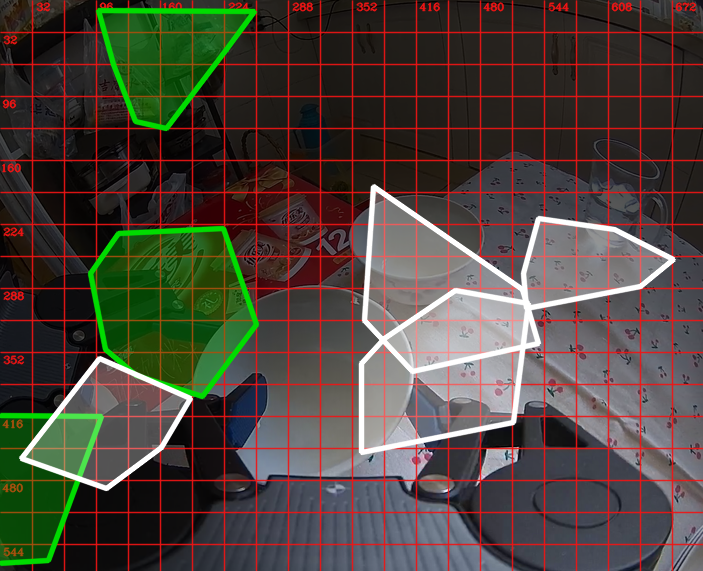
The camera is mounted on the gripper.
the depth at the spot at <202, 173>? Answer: about 1.32 metres
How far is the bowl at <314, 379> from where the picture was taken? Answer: about 0.17 metres
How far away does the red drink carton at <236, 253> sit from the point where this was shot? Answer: about 0.44 metres
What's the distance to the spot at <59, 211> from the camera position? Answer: about 0.85 metres
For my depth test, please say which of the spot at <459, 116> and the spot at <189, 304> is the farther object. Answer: the spot at <459, 116>
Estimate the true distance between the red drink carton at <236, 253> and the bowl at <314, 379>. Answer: about 0.32 metres
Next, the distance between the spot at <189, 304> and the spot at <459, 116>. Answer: about 1.22 metres
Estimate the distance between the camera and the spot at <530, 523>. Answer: about 0.04 metres
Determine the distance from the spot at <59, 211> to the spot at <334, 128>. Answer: about 1.36 metres
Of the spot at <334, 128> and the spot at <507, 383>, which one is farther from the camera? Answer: the spot at <334, 128>
